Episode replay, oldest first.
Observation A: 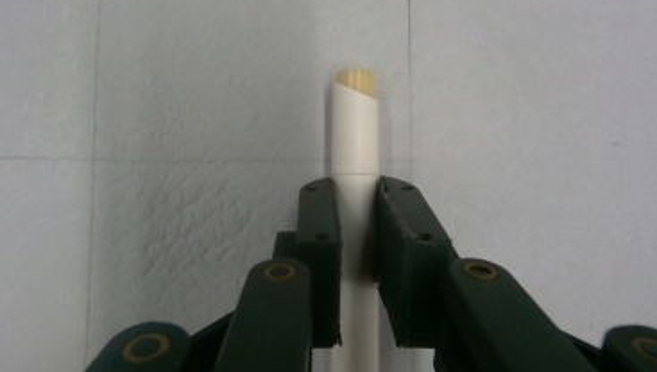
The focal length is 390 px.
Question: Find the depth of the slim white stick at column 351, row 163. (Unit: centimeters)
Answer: 9.2 centimeters.

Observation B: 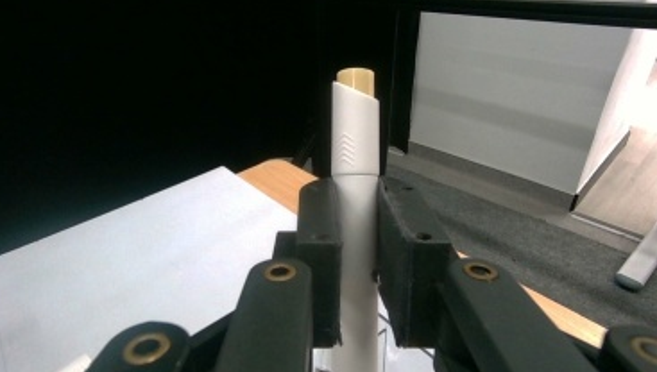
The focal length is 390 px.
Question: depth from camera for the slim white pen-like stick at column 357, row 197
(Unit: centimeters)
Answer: 9.4 centimeters.

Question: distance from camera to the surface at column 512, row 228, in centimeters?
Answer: 144.3 centimeters.

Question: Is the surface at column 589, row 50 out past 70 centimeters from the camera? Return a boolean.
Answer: True

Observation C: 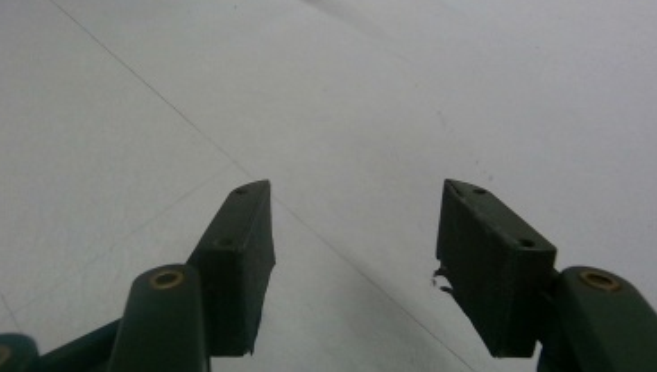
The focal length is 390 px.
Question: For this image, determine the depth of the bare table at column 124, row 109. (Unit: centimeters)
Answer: 18.4 centimeters.

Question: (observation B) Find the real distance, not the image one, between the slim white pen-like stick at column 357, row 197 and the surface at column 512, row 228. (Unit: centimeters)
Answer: 151.4 centimeters.

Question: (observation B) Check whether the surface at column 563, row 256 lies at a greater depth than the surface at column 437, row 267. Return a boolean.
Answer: True

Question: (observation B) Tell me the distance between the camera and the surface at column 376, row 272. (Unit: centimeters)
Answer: 9.5 centimeters.

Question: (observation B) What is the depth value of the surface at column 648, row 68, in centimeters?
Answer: 167.0 centimeters.

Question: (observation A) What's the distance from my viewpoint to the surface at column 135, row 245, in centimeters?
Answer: 11.2 centimeters.

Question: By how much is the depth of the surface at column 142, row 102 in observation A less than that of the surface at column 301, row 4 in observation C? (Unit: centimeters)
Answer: 12.9 centimeters.

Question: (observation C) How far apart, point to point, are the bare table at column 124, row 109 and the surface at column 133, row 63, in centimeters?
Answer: 3.6 centimeters.

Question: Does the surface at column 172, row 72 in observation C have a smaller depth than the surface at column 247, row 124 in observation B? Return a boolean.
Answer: True

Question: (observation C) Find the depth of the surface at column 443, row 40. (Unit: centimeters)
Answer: 22.4 centimeters.

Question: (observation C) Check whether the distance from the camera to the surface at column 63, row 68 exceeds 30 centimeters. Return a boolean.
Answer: False

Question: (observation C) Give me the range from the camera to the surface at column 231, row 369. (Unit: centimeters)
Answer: 11.9 centimeters.

